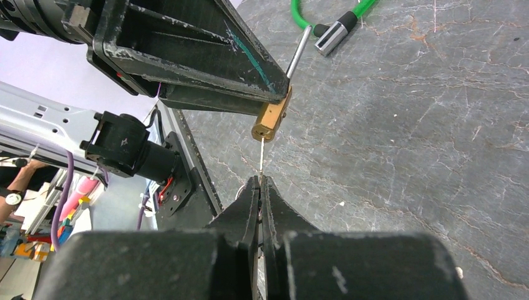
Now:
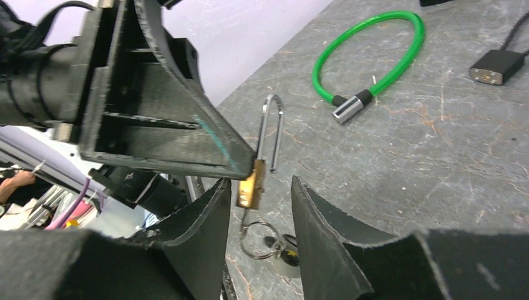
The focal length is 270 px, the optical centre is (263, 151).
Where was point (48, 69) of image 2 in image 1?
out of view
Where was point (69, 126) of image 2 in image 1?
moved
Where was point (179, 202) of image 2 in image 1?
[175, 165]
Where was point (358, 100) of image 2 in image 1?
[341, 25]
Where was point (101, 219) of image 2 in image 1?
[109, 191]
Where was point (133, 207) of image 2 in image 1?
[131, 174]
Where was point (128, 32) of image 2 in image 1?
moved
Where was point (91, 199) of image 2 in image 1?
[95, 174]
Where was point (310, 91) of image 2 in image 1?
[291, 25]
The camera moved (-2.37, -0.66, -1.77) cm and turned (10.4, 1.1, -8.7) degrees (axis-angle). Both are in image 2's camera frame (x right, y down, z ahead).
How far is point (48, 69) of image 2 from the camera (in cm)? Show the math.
Match in image 1: out of view, so can't triangulate
Depth by eye: about 15.9 cm
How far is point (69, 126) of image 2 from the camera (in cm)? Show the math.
Match in image 1: it moved, so can't triangulate
Depth by eye: about 13.1 cm
